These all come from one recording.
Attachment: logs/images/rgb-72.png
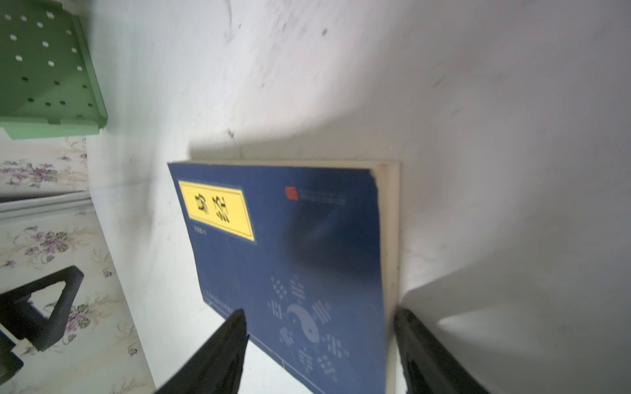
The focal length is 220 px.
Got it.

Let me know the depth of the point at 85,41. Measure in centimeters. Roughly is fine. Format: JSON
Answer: {"result_cm": 33}
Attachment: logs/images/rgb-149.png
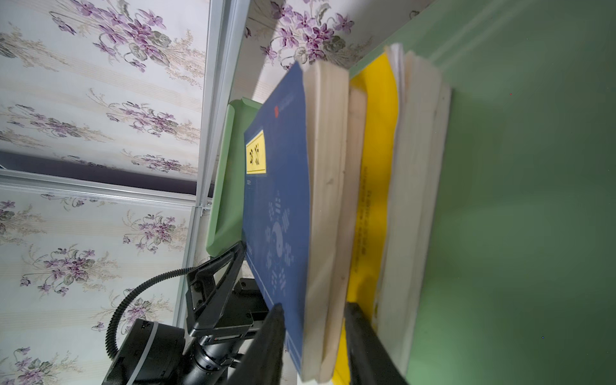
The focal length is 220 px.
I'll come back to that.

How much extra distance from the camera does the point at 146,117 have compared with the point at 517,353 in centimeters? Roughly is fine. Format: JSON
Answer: {"result_cm": 38}
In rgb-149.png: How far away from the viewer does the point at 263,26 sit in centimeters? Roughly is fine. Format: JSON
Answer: {"result_cm": 27}
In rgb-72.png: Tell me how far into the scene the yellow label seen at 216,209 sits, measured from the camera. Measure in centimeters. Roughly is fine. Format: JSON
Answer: {"result_cm": 14}
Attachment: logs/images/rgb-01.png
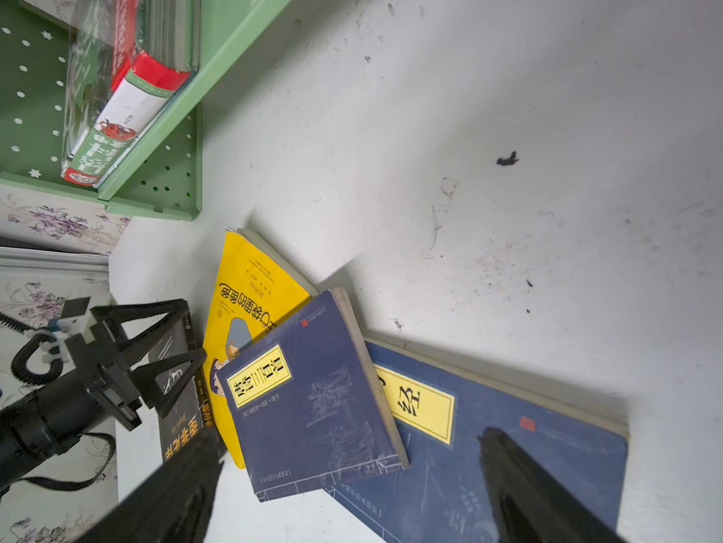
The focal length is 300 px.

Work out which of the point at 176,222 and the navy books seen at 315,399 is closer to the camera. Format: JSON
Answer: {"result": "navy books seen at 315,399"}
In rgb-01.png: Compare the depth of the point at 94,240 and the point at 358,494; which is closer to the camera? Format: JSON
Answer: {"result": "point at 358,494"}
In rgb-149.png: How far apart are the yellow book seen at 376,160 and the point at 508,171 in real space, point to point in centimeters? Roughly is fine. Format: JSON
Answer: {"result_cm": 4}
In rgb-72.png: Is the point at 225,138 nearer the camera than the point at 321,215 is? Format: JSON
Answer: {"result": false}
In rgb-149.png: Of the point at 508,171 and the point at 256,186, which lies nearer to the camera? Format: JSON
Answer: {"result": "point at 508,171"}
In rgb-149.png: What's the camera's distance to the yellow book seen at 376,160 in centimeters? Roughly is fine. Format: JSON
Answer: {"result_cm": 9}
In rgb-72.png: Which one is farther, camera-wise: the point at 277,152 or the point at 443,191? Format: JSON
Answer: {"result": "point at 277,152"}
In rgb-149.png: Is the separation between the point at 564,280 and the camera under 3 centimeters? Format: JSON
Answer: {"result": false}
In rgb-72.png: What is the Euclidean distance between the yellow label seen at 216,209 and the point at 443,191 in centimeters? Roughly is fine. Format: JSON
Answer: {"result_cm": 13}
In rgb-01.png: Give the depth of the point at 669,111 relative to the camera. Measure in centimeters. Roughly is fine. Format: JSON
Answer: {"result_cm": 16}
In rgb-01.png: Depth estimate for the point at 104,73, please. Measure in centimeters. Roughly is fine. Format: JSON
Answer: {"result_cm": 22}
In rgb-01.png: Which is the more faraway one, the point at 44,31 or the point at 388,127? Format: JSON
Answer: {"result": "point at 44,31"}
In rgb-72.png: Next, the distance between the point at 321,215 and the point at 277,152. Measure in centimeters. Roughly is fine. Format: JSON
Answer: {"result_cm": 5}
